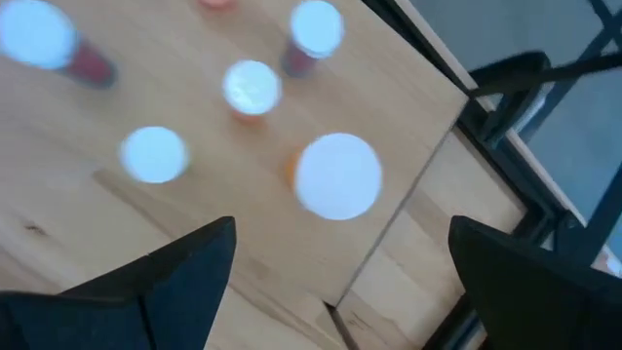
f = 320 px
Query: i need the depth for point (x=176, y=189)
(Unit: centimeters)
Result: 20.8 cm
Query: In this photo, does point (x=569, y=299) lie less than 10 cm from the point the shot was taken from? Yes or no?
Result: yes
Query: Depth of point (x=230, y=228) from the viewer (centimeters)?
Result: 10.1 cm
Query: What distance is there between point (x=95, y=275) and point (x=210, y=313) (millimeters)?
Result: 210 mm
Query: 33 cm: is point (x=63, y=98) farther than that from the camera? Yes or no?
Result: no
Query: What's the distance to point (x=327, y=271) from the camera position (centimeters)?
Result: 23.4 cm
